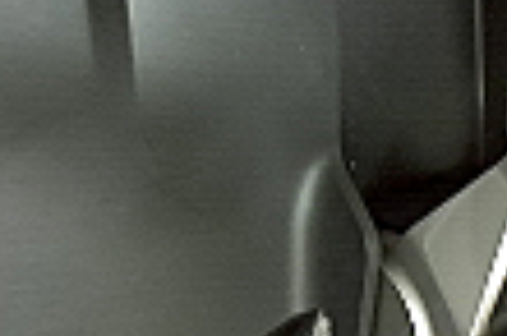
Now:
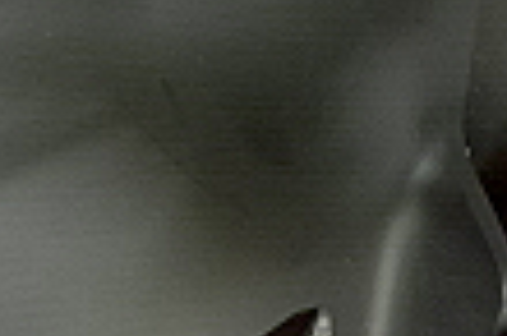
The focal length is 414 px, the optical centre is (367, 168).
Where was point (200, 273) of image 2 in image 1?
[169, 251]
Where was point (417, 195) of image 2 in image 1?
[310, 194]
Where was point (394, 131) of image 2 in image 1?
[289, 153]
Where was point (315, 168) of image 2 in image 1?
[239, 179]
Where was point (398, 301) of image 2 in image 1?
[306, 266]
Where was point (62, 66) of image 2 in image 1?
[85, 131]
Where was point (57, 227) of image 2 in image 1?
[82, 223]
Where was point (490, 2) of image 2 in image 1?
[357, 63]
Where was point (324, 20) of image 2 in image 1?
[236, 91]
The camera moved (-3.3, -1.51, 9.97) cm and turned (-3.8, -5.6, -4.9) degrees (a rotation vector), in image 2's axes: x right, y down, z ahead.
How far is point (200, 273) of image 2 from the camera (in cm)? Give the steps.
In image 1: (169, 251)
Lens distortion: small
With the camera's turn undone = (169, 251) rotated by (3.8, 5.6, 4.9) degrees = (213, 205)
Parallax in y = 205 - 273 = -68 px
Pixels from centre = 205 - 168 = 37 px
Depth = (focal length * move down - pixels from centre * move ahead) / parallax = (414 * (-1.51) - 37 * 9.97) / (-68) = (-625.14 - 368.89) / (-68) = -994.03 / (-68) = 14.6 cm
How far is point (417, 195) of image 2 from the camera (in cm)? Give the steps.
In image 1: (310, 194)
Lens distortion: small
With the camera's turn undone = (310, 194) rotated by (3.8, 5.6, 4.9) degrees = (350, 163)
Parallax in x = 350 - 417 = -67 px
Pixels from centre = 350 - 367 = -17 px
Depth = (focal length * move right - pixels from centre * move ahead) / parallax = (414 * (-3.3) - (-17) * 9.97) / (-67) = (-1366.2 - (-169.49)) / (-67) = -1196.71 / (-67) = 17.9 cm
